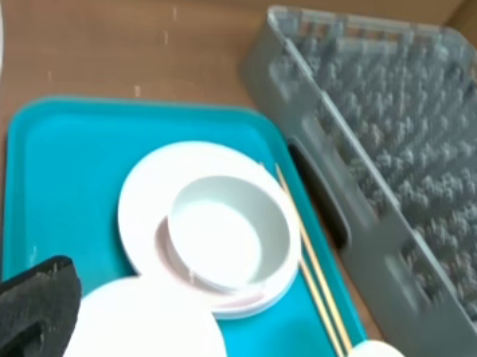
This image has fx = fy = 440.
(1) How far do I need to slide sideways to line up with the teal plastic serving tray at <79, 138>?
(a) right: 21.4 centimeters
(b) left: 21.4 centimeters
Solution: b
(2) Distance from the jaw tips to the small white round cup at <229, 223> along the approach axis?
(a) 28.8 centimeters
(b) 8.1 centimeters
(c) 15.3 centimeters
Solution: a
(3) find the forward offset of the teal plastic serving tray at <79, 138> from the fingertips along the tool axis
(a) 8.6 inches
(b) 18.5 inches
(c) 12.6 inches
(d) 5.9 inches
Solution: c
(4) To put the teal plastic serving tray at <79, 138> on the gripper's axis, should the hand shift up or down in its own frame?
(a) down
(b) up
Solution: a
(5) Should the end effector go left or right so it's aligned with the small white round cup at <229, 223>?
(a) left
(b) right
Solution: a
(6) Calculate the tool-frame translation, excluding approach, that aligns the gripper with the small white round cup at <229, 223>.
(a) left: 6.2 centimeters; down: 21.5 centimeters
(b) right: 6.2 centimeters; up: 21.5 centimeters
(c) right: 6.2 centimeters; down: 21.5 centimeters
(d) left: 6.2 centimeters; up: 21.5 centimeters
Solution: a
